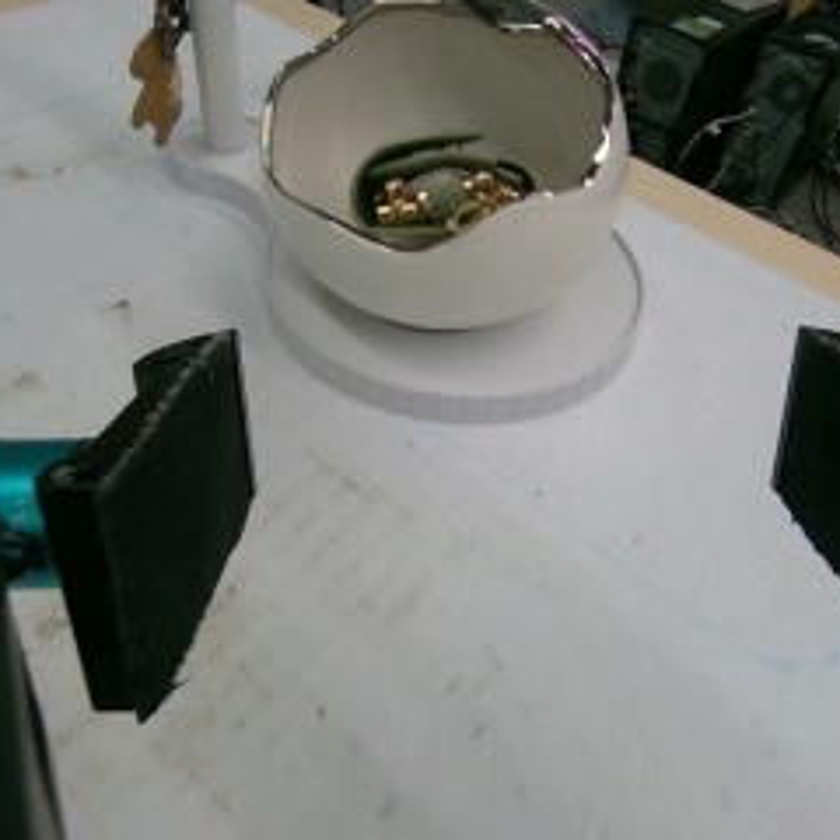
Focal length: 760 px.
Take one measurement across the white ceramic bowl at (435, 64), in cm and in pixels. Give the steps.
Physical size ≈ 12.5 cm
Edge pixels: (264, 164), (624, 164)
Size in pixels = 624 - 264 = 360 px
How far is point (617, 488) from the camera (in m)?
0.28
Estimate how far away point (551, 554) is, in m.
0.26
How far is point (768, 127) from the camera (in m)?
1.54
